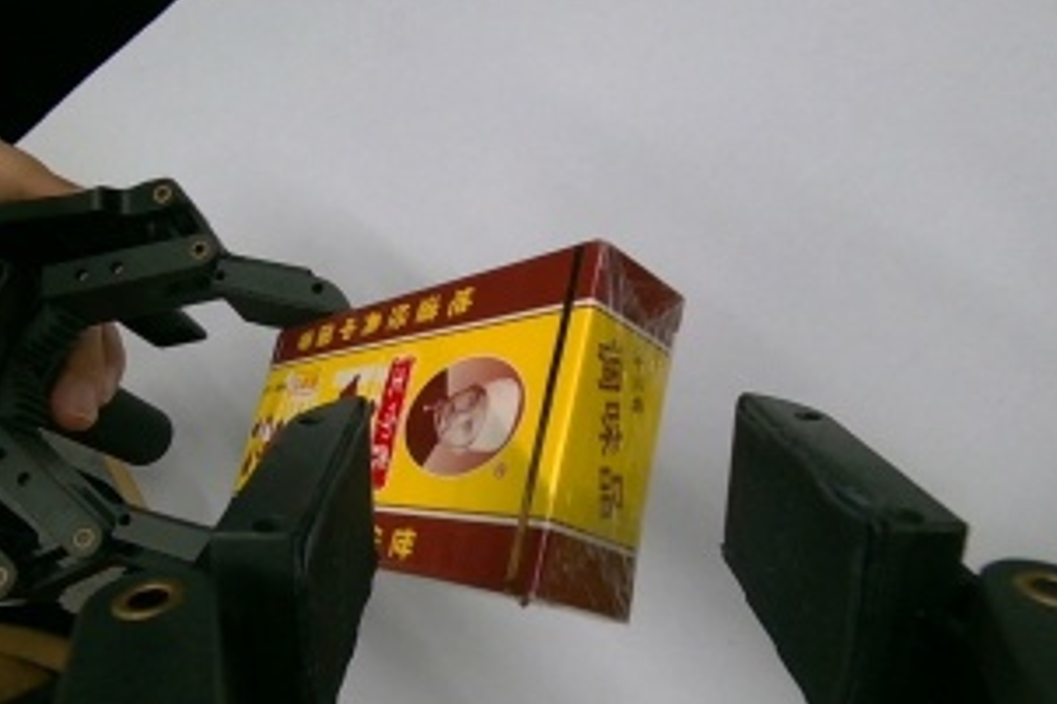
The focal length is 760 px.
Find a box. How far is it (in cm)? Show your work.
Position in the image: (509, 362)
Edges: (428, 574), (488, 272)
Size in pixels = √((488 - 428)² + (574 - 272)²) = 308 px
Real size ≈ 5.9 cm
Distance = focal length × real size / size in pixels = 760 × 5.9 / 308 = 14.6 cm
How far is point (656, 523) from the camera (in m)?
0.258
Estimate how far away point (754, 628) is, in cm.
23.6
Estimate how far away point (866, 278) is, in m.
0.267
